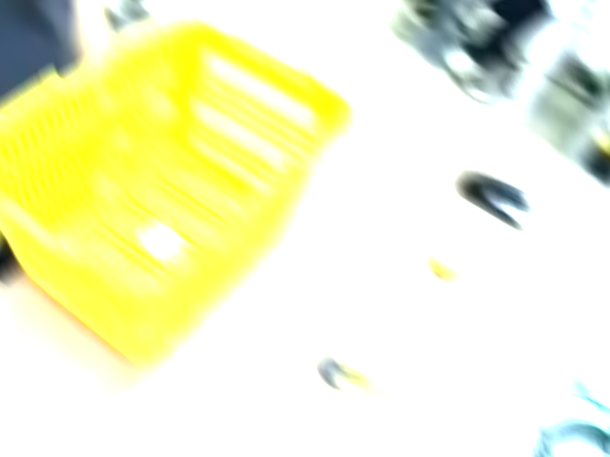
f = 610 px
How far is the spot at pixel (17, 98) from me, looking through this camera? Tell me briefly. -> Looks like 69.8 centimetres.
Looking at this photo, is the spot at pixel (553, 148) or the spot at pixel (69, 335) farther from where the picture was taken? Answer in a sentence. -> The spot at pixel (553, 148) is more distant.
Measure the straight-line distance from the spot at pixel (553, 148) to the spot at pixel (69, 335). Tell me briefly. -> About 255.8 centimetres apart.
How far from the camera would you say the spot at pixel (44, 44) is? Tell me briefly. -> Around 70.2 centimetres.
